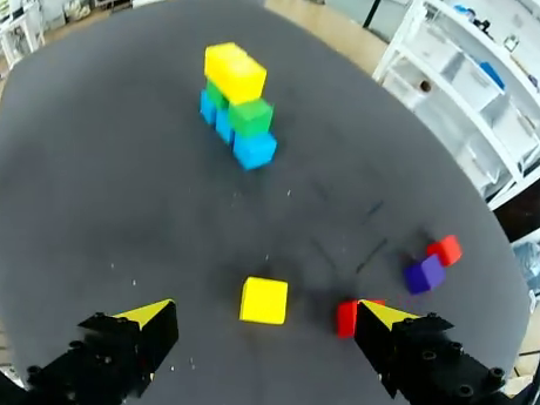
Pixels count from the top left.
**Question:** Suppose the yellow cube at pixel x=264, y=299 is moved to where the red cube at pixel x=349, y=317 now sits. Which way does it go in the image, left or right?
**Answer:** Right.

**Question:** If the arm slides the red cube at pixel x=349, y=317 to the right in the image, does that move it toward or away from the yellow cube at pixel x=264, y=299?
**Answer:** Away from.

